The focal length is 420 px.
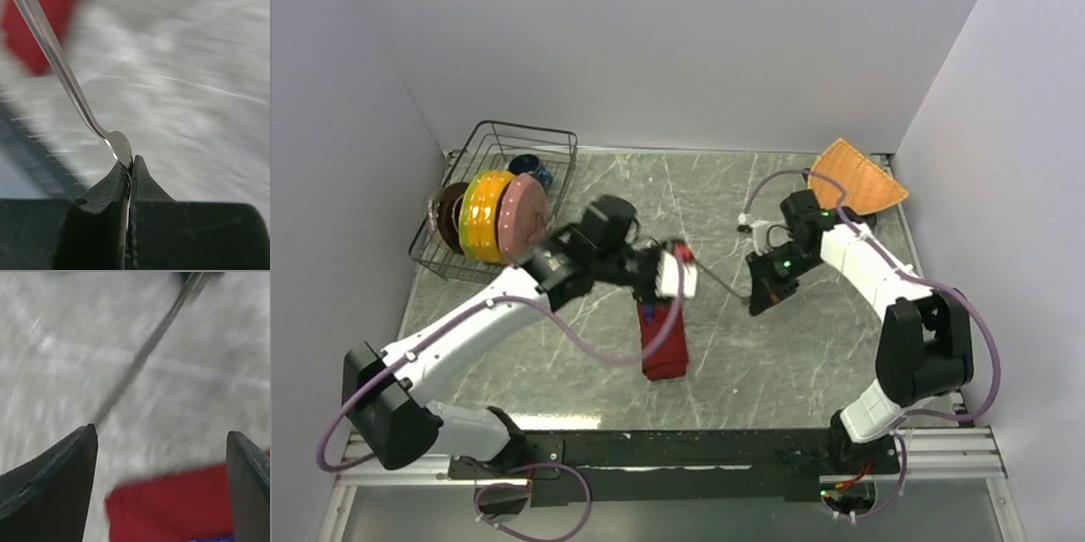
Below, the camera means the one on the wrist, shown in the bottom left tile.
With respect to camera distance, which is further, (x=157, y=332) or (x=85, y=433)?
(x=157, y=332)

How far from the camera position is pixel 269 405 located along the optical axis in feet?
1.180

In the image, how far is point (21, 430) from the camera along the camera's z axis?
0.503 metres

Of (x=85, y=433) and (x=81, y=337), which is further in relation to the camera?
(x=81, y=337)

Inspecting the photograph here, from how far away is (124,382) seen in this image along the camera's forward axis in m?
0.438

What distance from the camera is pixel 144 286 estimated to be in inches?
17.17

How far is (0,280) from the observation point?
547 mm

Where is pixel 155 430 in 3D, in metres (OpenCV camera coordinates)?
(0.021, 0.023, 0.415)

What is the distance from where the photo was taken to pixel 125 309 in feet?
1.464

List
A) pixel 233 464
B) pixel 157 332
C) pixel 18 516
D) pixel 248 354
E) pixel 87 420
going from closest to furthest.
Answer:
pixel 18 516 < pixel 233 464 < pixel 248 354 < pixel 157 332 < pixel 87 420

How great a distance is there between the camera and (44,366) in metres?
0.495

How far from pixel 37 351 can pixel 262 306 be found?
10.50 inches

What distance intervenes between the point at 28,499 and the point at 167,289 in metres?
0.365

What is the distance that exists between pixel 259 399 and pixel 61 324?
9.68 inches

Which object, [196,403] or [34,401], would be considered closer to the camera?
[196,403]

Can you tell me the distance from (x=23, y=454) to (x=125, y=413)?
0.467 feet

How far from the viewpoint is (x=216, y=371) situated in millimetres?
388

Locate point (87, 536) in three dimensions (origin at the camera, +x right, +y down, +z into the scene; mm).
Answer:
(-47, 133, 443)

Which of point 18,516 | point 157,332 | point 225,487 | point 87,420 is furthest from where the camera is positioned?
point 87,420

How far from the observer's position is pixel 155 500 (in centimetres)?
38.4

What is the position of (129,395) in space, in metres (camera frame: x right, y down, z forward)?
(-0.005, -0.012, 0.433)

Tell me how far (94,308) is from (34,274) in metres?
0.105

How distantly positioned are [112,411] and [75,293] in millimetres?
145
